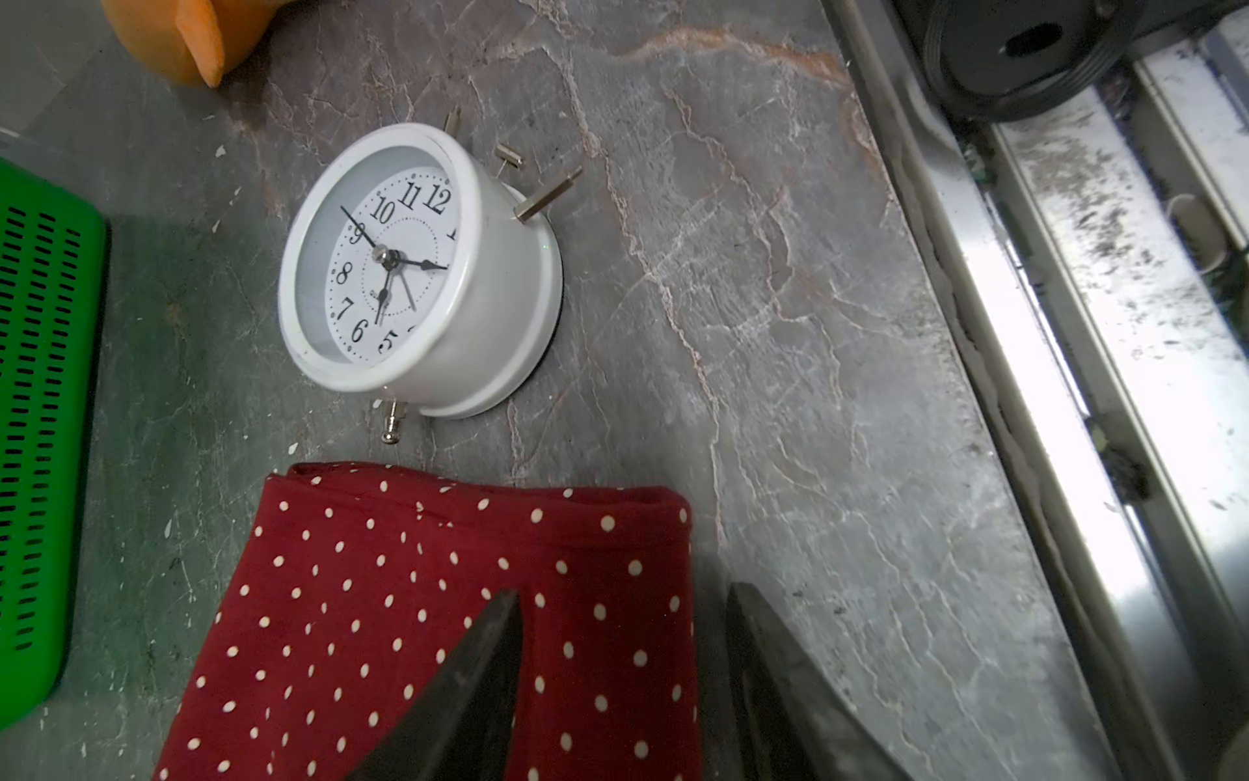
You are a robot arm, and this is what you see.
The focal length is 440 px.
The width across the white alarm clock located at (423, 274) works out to 9.4 cm.
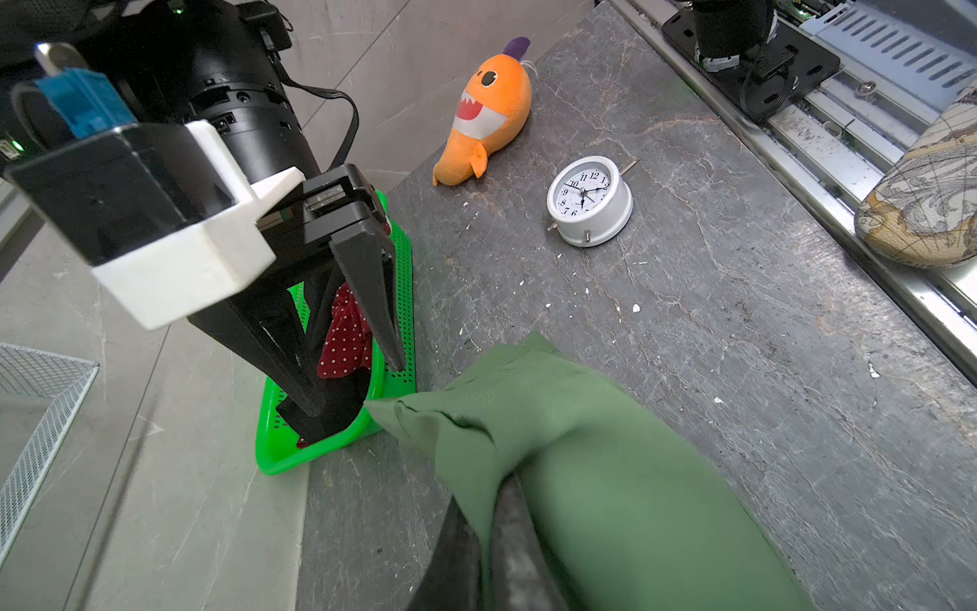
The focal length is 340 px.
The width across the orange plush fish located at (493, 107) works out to 9.6 cm.
